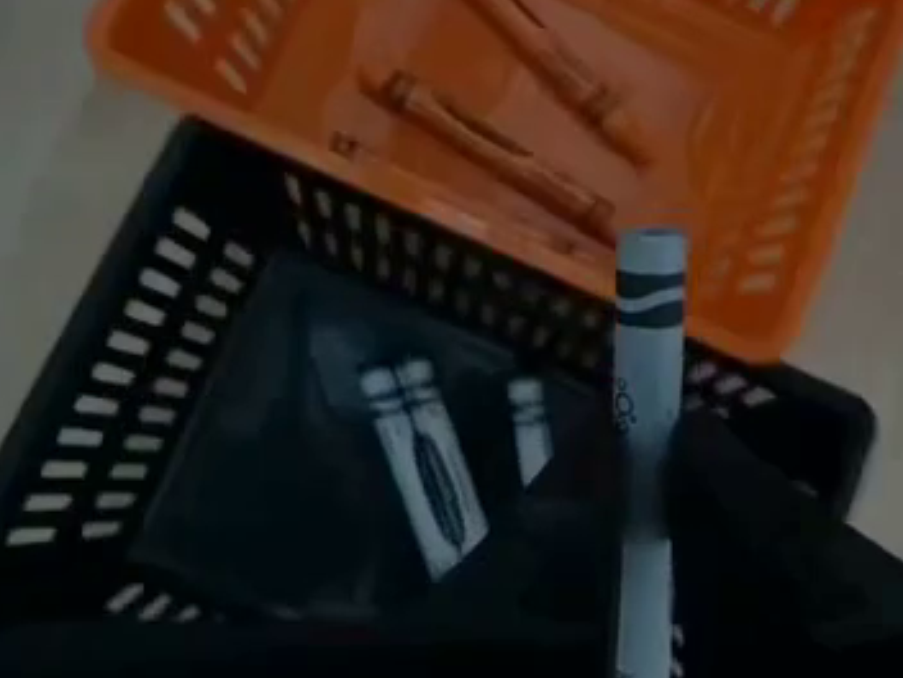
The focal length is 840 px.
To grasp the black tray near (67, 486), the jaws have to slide left.
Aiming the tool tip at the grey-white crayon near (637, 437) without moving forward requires 0.2 cm left and 0.7 cm up.
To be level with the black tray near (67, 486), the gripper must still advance 4.5 cm.
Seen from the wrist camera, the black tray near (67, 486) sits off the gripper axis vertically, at 3.4 cm down.
